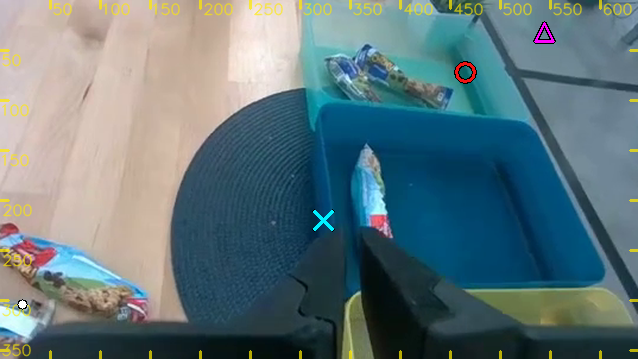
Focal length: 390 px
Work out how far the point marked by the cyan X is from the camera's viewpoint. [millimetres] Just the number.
356
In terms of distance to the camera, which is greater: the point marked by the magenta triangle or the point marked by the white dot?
point marked by the magenta triangle
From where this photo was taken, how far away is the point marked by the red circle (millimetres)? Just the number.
571
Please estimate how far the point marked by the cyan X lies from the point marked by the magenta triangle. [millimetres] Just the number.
3230
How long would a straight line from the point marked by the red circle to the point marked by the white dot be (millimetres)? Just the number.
584
